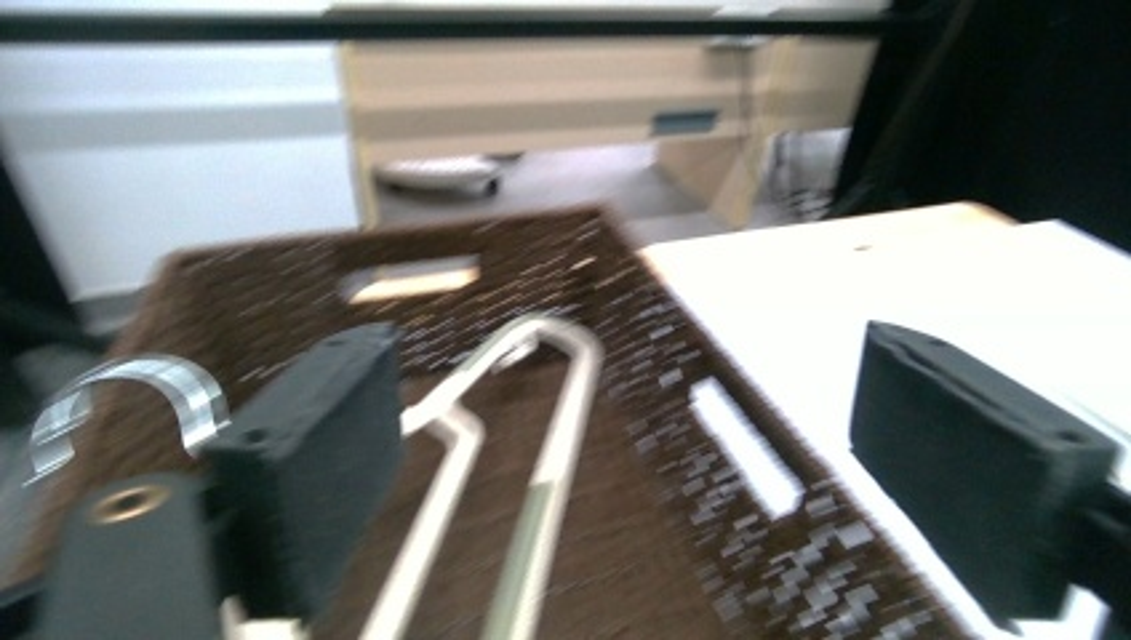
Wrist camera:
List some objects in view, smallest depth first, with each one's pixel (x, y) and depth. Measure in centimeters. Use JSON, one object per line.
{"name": "brown wicker basket", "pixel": [662, 540], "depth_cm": 31.8}
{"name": "wooden desk", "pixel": [1046, 305], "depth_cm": 54.0}
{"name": "wooden desk", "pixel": [713, 110], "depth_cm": 163.0}

